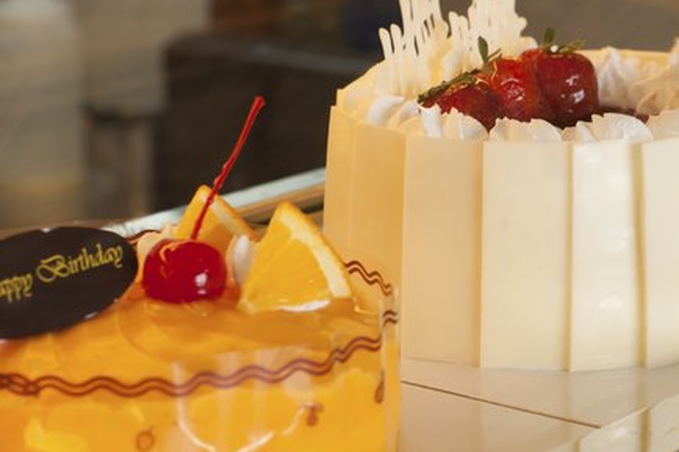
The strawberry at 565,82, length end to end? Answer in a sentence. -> The maximum extent of the strawberry at 565,82 is roughly 1.4 inches.
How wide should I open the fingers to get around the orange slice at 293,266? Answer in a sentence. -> The span of the orange slice at 293,266 from edge to edge is 1.4 inches.
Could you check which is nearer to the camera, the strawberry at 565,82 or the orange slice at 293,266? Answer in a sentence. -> Checking the strawberry at 565,82 against the orange slice at 293,266, the one with less depth is the orange slice.
